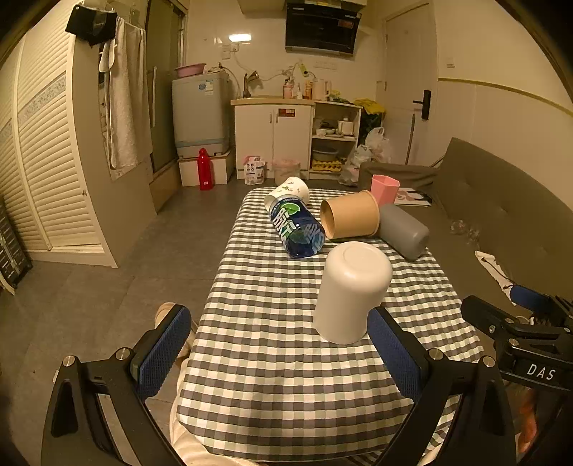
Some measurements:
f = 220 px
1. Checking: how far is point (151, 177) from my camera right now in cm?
145 cm
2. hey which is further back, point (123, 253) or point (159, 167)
point (159, 167)
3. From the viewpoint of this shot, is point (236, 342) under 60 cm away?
yes
